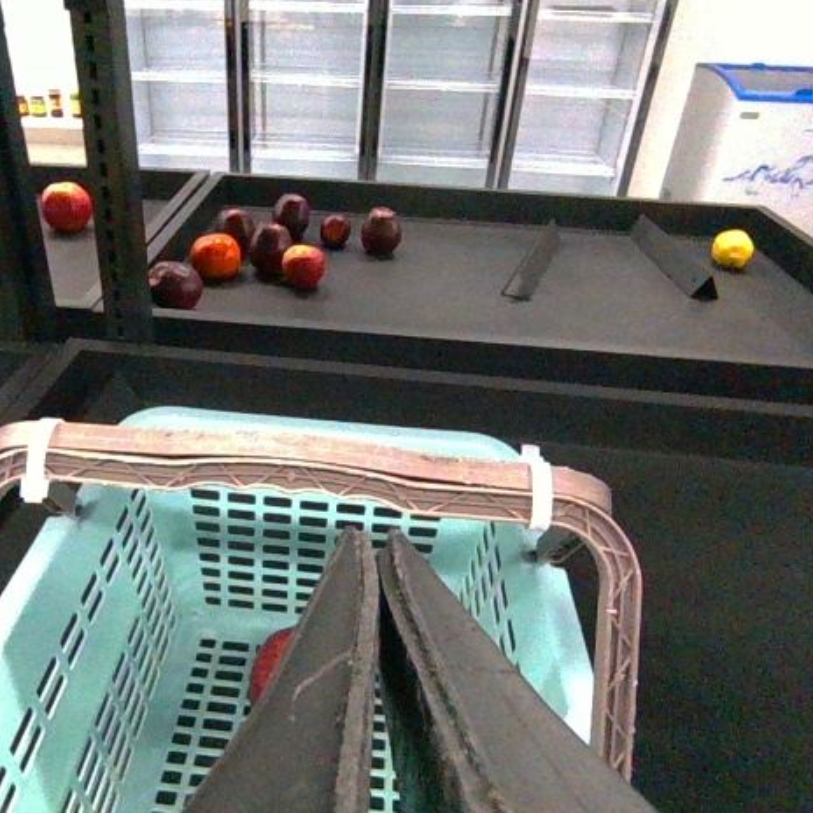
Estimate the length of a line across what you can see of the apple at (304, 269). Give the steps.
Actual span ≈ 7.7 cm
Endpoints: (304, 244), (304, 288)
Span in the image = 288 - 244 = 44 px
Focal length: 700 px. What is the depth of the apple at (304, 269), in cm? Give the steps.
Distance = focal length · actual span / span in the image = 700 · 7.7 / 44 = 122.5 cm
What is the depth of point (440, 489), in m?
0.279
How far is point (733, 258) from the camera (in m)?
1.361
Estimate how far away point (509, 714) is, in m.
0.065
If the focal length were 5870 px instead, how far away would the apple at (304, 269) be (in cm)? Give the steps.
Distance = focal length · actual span / span in the image = 5870 · 7.7 / 44 = 1027.2 cm
